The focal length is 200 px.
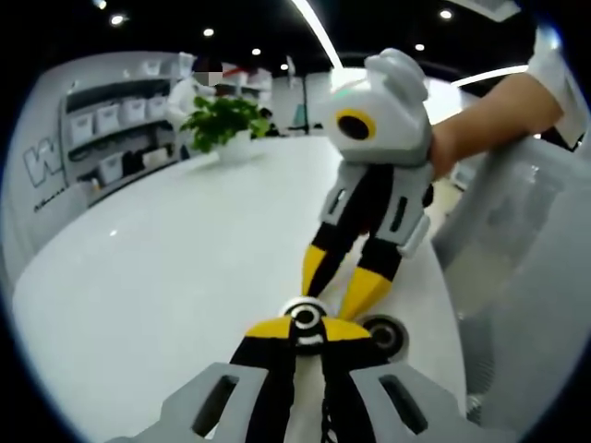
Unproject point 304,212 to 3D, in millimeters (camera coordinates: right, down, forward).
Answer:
(3, -23, 306)

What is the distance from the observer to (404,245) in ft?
0.370

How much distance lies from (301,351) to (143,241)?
1.000 ft

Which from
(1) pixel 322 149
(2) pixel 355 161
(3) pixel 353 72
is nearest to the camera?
(2) pixel 355 161

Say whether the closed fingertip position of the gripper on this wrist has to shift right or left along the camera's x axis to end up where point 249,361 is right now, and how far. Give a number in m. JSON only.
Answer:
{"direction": "left", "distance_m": 0.025}

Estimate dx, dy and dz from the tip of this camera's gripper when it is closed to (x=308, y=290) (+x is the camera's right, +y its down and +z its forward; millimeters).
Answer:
(2, -9, 34)

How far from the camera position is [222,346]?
0.397 feet

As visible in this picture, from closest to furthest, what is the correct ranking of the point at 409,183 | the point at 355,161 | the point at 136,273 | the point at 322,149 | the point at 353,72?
the point at 409,183 → the point at 355,161 → the point at 136,273 → the point at 322,149 → the point at 353,72

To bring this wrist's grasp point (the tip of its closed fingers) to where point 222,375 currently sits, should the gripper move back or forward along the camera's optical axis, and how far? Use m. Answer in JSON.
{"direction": "back", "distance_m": 0.063}

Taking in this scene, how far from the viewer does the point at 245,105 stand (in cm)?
59.6

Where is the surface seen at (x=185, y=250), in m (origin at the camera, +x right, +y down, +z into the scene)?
(-0.156, 0.031, 0.228)

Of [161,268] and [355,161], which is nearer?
[355,161]

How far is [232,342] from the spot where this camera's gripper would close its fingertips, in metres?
0.065

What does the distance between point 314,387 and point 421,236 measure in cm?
12.1

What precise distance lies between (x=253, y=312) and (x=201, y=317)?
48mm

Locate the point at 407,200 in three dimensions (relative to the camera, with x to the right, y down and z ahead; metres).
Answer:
(0.072, -0.018, 0.119)

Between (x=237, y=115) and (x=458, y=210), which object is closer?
(x=458, y=210)

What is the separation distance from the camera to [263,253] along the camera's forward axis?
222 mm

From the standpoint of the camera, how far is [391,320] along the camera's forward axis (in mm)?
116

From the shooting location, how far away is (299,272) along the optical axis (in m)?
0.192

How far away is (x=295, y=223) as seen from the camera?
27.8 centimetres

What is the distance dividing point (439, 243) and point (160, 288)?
0.347 m

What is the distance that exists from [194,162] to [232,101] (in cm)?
45.4

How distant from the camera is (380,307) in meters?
0.149

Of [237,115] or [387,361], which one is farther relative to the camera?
[237,115]

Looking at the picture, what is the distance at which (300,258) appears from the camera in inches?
8.29

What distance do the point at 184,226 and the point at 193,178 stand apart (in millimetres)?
374
